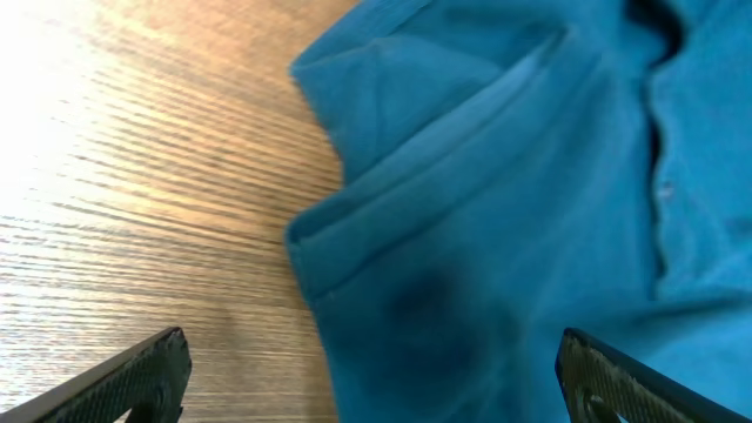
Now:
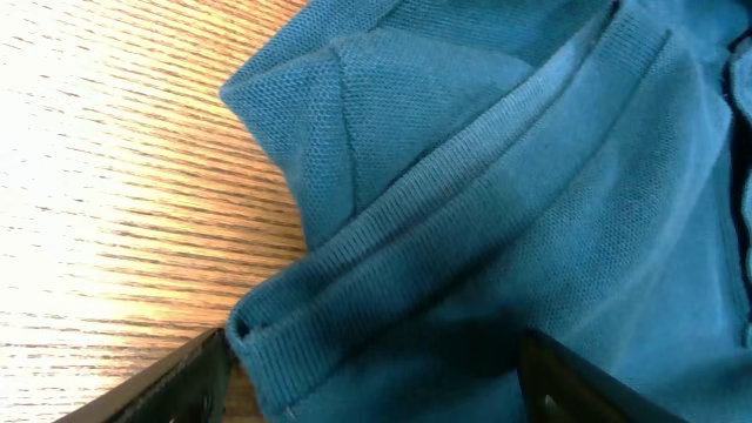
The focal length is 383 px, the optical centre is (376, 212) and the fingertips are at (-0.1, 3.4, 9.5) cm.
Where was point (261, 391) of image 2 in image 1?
[307, 282]
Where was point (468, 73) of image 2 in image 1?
[458, 70]
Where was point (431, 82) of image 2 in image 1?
[435, 74]
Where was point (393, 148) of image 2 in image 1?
[406, 117]
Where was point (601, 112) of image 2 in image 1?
[550, 103]
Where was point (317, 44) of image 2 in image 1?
[354, 41]
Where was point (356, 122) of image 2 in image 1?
[386, 97]
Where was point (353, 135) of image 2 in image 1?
[382, 106]
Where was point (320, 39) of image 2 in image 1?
[356, 38]
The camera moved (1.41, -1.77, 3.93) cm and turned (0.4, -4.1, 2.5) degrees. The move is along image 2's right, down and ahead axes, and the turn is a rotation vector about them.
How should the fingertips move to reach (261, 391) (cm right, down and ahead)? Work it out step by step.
In image 1: (307, 282)
Lens distortion: small
Without the rotation = (307, 282) rotated by (-0.4, 4.1, -2.5) degrees = (338, 286)
Shift in y = 286 − 391 = -105 px
Pixels from centre = 286 − 212 = 74 px
Depth = (focal length × move down − pixels from centre × move ahead) ÷ shift = (383 × (-1.77) − 74 × 3.93) ÷ (-105) = (-677.91 − 290.82) ÷ (-105) = -968.73 ÷ (-105) = 9.2 cm
Right of the camera = (x − centre x) × depth ÷ focal length = (261 − 376) × 9.2 ÷ 383 = -2.8 cm
Down from the camera = (y − centre y) × depth ÷ focal length = (391 − 212) × 9.2 ÷ 383 = 4.3 cm
From the fingertips = (right, down, depth) − fingertips = (-2.8, 4.3, 9.2) − (-0.1, 3.4, 9.5) = (-2.7, 0.9, -0.3) cm
Between the fingers? maybe
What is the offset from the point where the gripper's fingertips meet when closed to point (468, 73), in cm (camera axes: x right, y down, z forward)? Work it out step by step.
In image 1: (458, 70)
Lens distortion: small
Without the rotation = (458, 70) rotated by (-0.4, 4.1, -2.5) degrees = (481, 66)
Shift in x = 481 − 468 = 13 px
Pixels from centre = 481 − 376 = 105 px
Depth = (focal length × move right − pixels from centre × move ahead) ÷ shift = (383 × 1.41 − 105 × 3.93) ÷ 13 = (540.03 − 412.65) ÷ 13 = 127.38 ÷ 13 = 9.8 cm
Right of the camera = (x − centre x) × depth ÷ focal length = (468 − 376) × 9.8 ÷ 383 = 2.4 cm
Down from the camera = (y − centre y) × depth ÷ focal length = (73 − 212) × 9.8 ÷ 383 = -3.6 cm
From the fingertips = (right, down, depth) − fingertips = (2.4, -3.6, 9.8) − (-0.1, 3.4, 9.5) = (2.5, -7.0, 0.3) cm
Between the fingers? no
